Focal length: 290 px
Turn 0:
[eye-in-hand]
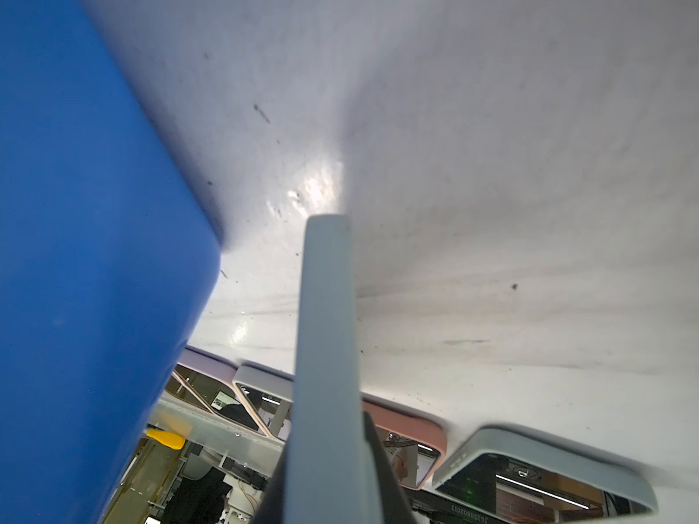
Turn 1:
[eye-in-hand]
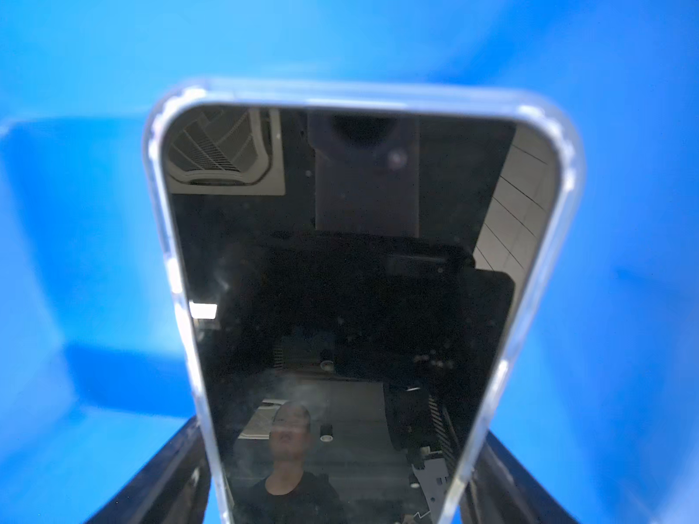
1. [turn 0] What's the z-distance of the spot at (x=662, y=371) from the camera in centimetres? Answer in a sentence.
It's 9.2 cm away.
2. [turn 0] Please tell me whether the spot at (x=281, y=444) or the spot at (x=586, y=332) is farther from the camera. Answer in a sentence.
It's the spot at (x=281, y=444).
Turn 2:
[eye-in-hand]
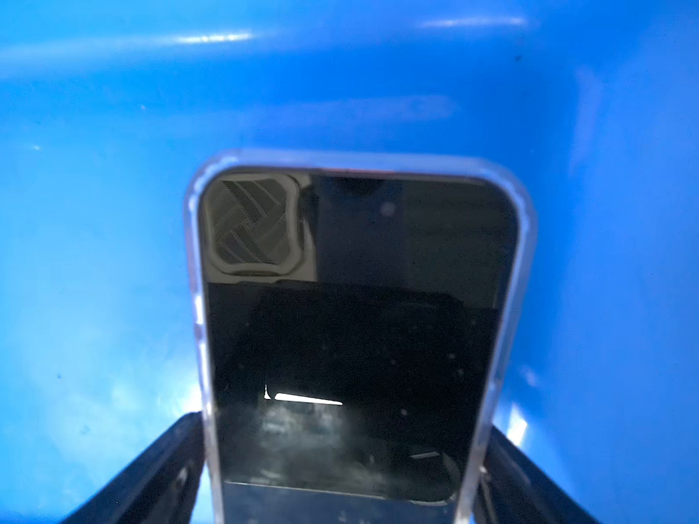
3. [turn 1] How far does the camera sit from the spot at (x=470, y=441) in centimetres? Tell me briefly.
7.2 cm from the camera.
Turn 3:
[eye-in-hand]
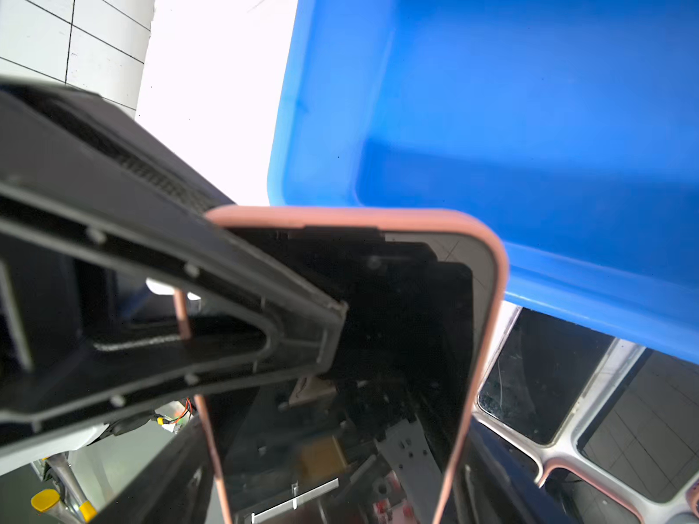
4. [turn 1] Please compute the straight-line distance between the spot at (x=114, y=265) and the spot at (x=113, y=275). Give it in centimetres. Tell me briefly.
Somewhere around 0.8 cm.
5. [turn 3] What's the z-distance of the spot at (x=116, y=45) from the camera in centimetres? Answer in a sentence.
That's 50.5 cm.
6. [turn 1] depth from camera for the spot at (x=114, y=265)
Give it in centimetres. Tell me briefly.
Estimated at 20.6 cm.
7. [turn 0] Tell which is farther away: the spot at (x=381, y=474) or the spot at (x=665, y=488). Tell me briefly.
Looks like the spot at (x=665, y=488).
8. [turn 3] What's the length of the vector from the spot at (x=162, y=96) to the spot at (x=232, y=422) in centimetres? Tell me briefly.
Roughly 62.2 cm in a straight line.
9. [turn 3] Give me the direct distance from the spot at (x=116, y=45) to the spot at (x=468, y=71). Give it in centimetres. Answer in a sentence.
The distance is about 60.4 cm.
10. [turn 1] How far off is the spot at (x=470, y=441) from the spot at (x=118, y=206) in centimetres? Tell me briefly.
Roughly 23.3 cm in a straight line.
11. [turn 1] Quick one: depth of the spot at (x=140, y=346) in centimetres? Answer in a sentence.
The depth is 22.7 cm.
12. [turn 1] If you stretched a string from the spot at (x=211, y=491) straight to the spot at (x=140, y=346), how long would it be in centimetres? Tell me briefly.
About 18.2 cm apart.
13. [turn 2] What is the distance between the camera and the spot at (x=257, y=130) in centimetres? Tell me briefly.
Looks like 8.4 cm.
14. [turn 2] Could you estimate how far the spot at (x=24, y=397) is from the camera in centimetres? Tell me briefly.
10.3 cm.
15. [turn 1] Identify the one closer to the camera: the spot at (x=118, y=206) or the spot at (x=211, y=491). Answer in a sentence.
The spot at (x=211, y=491) is closest.
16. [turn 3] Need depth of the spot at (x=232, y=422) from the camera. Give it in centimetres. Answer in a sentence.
Its depth is about 8.0 cm.
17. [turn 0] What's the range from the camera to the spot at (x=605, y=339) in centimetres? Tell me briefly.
About 8.9 cm.
